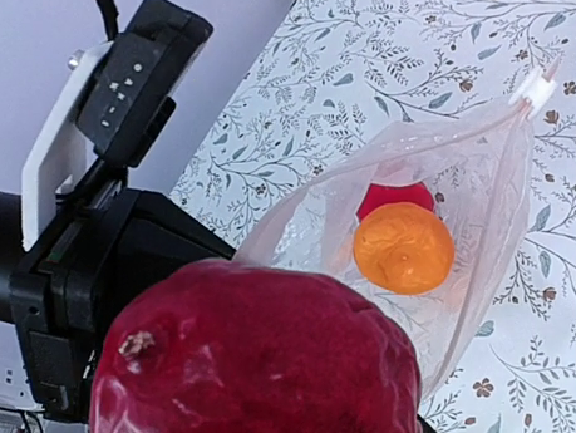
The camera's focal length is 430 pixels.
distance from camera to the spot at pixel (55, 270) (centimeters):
11.6
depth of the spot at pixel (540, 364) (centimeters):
28.8
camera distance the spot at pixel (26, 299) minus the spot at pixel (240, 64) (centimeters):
-63.7
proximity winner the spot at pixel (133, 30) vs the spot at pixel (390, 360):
spot at pixel (390, 360)
